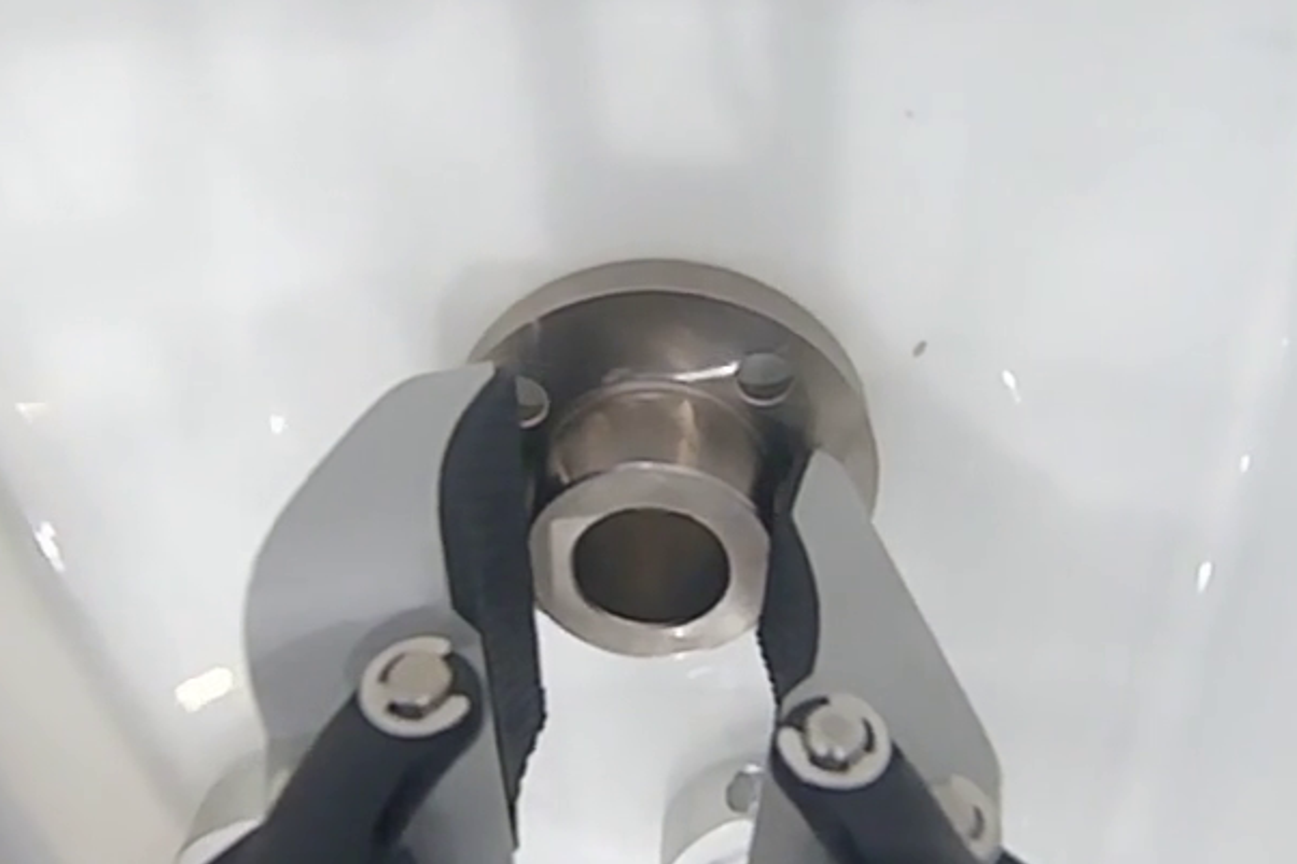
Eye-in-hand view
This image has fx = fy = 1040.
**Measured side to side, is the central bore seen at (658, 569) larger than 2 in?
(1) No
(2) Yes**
(1)

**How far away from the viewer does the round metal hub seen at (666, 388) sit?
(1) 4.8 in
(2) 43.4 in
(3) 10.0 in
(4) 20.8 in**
(1)

